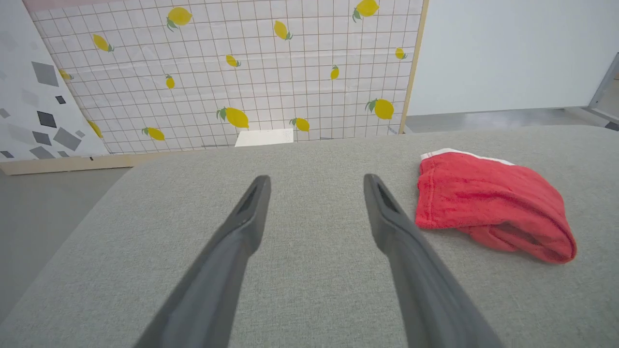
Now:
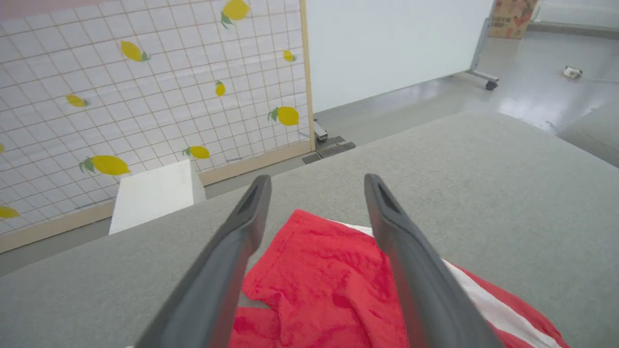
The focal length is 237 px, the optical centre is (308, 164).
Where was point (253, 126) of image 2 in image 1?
[351, 111]
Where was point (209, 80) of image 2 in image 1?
[328, 64]
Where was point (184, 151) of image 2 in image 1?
[291, 120]
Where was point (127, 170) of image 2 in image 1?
[247, 125]
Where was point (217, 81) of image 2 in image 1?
[335, 66]
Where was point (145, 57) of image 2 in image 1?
[288, 36]
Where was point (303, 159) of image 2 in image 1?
hidden
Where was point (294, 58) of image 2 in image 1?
[404, 56]
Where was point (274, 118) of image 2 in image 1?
[371, 108]
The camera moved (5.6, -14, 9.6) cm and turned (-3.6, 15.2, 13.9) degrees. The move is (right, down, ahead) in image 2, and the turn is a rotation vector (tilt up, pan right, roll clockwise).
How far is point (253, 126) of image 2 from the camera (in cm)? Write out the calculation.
Same point in image 1: (351, 111)
Lens distortion: small
Corrected for the turn = (351, 111) rotated by (3.6, -15.2, -13.9) degrees = (272, 94)
Shift in y = 94 − 126 = -32 px
Pixels from centre = 94 − 164 = -70 px
Depth = (focal length × move down − pixels from centre × move ahead) / shift = (237 × (-14) − (-70) × 9.6) / (-32) = (-3318 − (-672)) / (-32) = -2646 / (-32) = 82.7 cm
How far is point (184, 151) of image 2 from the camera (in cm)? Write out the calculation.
Same point in image 1: (291, 120)
Lens distortion: small
Corrected for the turn = (291, 120) rotated by (3.6, -15.2, -13.9) degrees = (212, 115)
Shift in y = 115 − 151 = -36 px
Pixels from centre = 115 − 164 = -49 px
Depth = (focal length × move down − pixels from centre × move ahead) / shift = (237 × (-14) − (-49) × 9.6) / (-36) = (-3318 − (-470.4)) / (-36) = -2847.6 / (-36) = 79.1 cm
